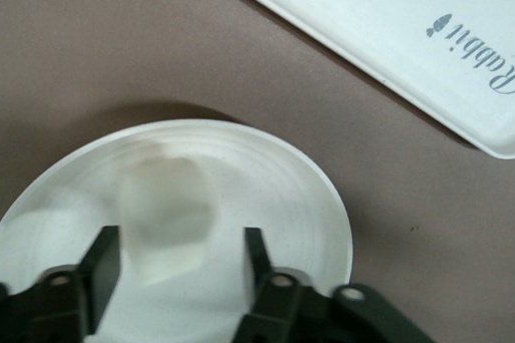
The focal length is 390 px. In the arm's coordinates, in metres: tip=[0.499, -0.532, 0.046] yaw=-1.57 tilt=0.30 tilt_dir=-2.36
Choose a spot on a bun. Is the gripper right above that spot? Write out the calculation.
Bun: pixel (167, 216)
Going straight down, the gripper lands at: (170, 220)
Gap right in the image ≈ -0.002 m
Gap up in the image ≈ 0.001 m
Image right, in the arm's axes = (cos(yaw), sin(yaw)) = (cos(-1.57), sin(-1.57)) = (0.001, -1.000)
Image up, in the arm's axes = (-sin(yaw), cos(yaw)) = (1.000, 0.001)
Move = gap right × image right + gap up × image up = -0.002 × (0.001, -1.000) + 0.001 × (1.000, 0.001) = (0.001, 0.002) m
New position = tip + move = (0.499, -0.532) + (0.001, 0.002) = (0.500, -0.530) m
Distance to move = √(0.001² + 0.002²) = 0.002 m
Lined up (within 0.02 m)? 0.002 < 0.02, so yes
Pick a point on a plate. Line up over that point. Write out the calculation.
Plate: pixel (312, 201)
Going straight down, the gripper lands at: (170, 220)
Gap right in the image ≈ 0.079 m
Gap up in the image ≈ -0.002 m
Image right, in the arm's axes = (cos(yaw), sin(yaw)) = (cos(-1.57), sin(-1.57)) = (0.001, -1.000)
Image up, in the arm's axes = (-sin(yaw), cos(yaw)) = (1.000, 0.001)
Move = gap right × image right + gap up × image up = 0.079 × (0.001, -1.000) + (-0.002) × (1.000, 0.001) = (-0.002, -0.079) m
New position = tip + move = (0.499, -0.532) + (-0.002, -0.079) = (0.497, -0.611) m
Distance to move = √((-0.002)² + (-0.079)²) = 0.079 m
Lined up before the move (within 0.02 m)? 0.079 ≥ 0.02, so no
